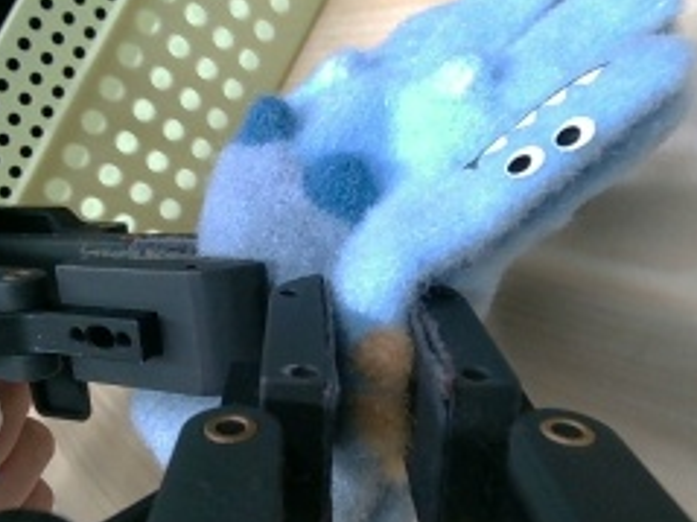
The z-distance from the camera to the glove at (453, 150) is 10.3 centimeters.
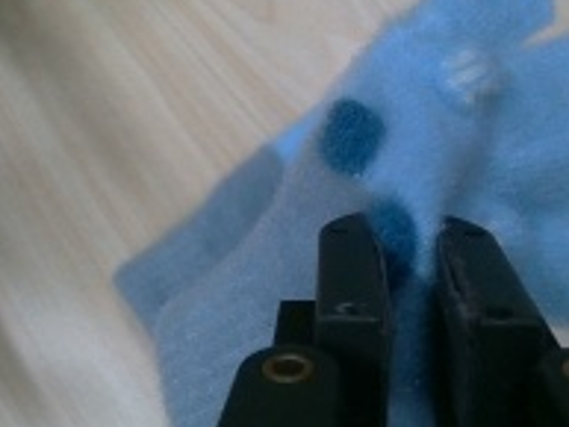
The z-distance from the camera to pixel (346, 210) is 9.0 centimeters.
